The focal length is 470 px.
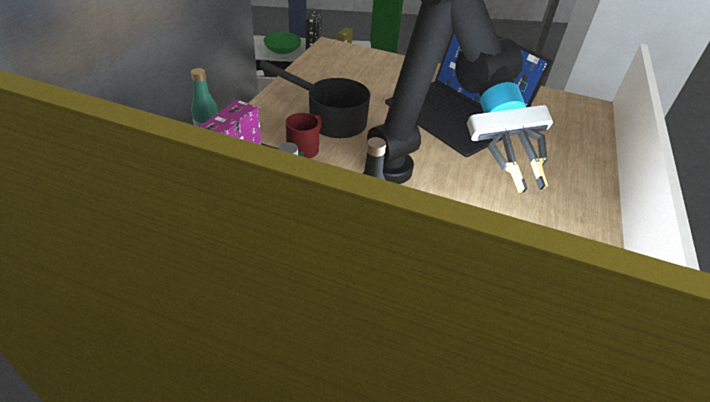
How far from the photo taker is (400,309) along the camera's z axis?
340 millimetres

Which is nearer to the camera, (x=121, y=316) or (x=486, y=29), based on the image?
(x=121, y=316)

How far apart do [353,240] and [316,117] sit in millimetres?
931

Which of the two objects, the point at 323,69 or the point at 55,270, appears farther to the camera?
the point at 323,69

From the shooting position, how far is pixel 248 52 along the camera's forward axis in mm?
1897

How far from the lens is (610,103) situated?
1.541 m

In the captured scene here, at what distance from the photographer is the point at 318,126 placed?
118.4cm

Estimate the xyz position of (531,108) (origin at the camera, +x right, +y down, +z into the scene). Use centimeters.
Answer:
(33.1, -17.4, 88.1)

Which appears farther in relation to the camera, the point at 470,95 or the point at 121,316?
the point at 470,95

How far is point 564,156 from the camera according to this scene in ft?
4.272

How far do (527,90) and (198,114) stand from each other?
2.910 feet

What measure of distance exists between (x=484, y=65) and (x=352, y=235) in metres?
0.690

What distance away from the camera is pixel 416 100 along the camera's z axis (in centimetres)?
99.9

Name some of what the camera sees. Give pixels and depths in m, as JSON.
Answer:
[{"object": "pot", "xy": [335, 98], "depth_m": 1.394}, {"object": "mug", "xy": [304, 137], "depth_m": 1.170}]

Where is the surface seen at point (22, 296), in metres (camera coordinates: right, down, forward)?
(-0.435, 0.125, 0.614)

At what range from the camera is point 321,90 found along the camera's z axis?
53.33 inches

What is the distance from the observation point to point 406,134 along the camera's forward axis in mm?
1081

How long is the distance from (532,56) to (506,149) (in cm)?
56.7
